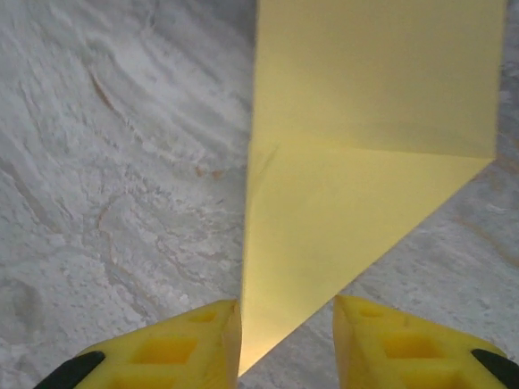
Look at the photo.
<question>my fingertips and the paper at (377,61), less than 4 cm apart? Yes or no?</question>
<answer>no</answer>
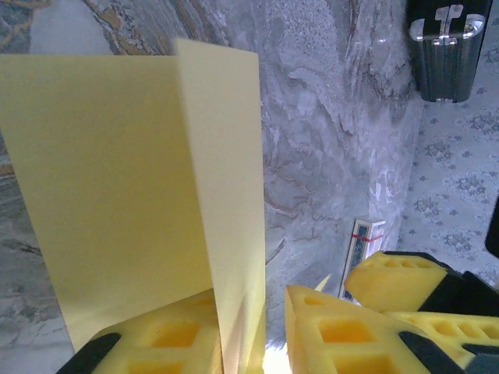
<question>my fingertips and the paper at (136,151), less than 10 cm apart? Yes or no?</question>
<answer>yes</answer>
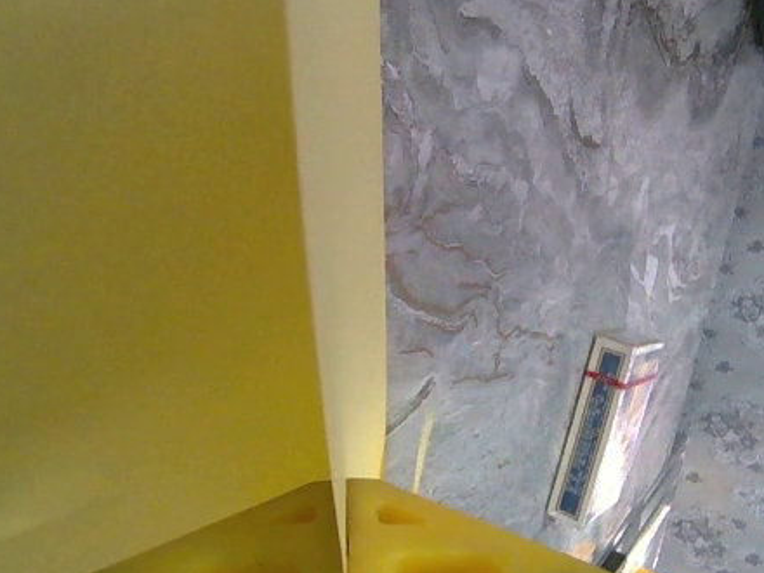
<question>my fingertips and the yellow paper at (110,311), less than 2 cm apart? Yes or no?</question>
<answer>no</answer>
